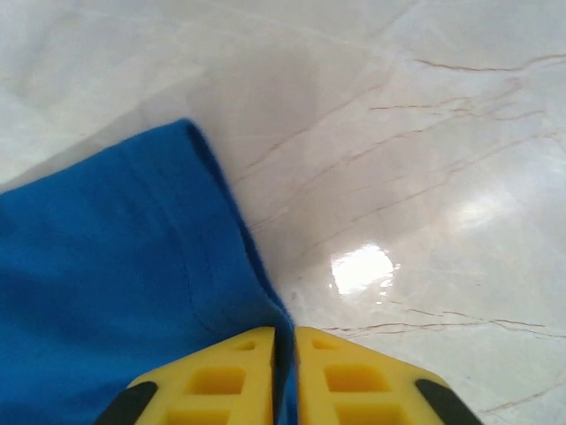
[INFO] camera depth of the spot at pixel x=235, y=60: 9.0 cm
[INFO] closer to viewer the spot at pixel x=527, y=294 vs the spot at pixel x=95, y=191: the spot at pixel x=95, y=191
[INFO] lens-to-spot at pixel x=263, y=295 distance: 10.6 cm
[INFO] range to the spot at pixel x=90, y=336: 10.6 cm
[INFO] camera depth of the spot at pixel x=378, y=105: 9.5 cm
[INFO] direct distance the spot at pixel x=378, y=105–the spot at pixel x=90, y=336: 10.9 cm
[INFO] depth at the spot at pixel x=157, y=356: 10.9 cm
